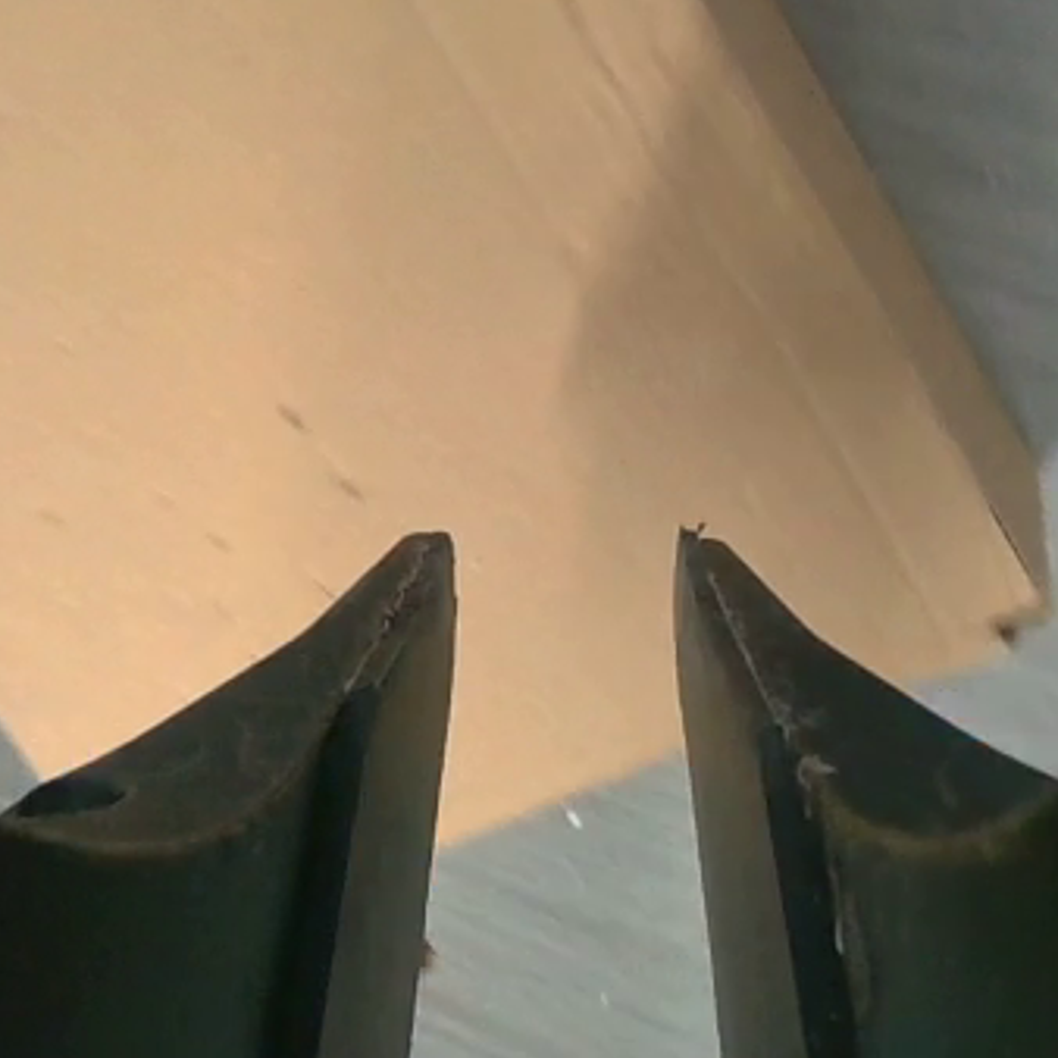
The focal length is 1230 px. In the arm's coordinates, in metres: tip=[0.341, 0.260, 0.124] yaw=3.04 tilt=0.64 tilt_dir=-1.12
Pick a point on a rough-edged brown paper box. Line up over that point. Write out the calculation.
Rough-edged brown paper box: pixel (217, 107)
Spot straight below the gripper: (662, 435)
Offset right in the picture: about -0.069 m
Offset up in the picture: about 0.047 m
Picture right, in the arm's axes = (cos(yaw), sin(yaw)) = (cos(3.04), sin(3.04)) = (-0.995, 0.101)
Picture up, in the arm's axes = (-sin(yaw), cos(yaw)) = (-0.101, -0.995)
Move = offset right * picture right + offset up * picture up = -0.069 * (-0.995, 0.101) + 0.047 * (-0.101, -0.995) = (0.064, -0.054) m
Goal = tip + move = (0.341, 0.260) + (0.064, -0.054) = (0.405, 0.206) m
Length of the move = sqrt(0.064^2 + (-0.054)^2) = 0.084 m
Lined up to begin with (within 0.02 m)? 0.084 >= 0.02, so no
